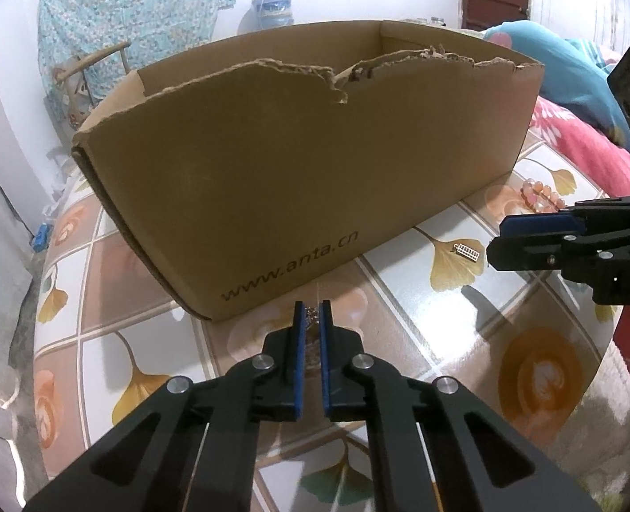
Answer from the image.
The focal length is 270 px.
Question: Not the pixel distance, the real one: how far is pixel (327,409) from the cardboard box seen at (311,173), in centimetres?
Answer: 7.7 centimetres

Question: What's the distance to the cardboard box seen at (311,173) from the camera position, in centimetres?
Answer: 9.5 centimetres

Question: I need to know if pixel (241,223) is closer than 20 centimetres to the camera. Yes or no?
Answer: Yes

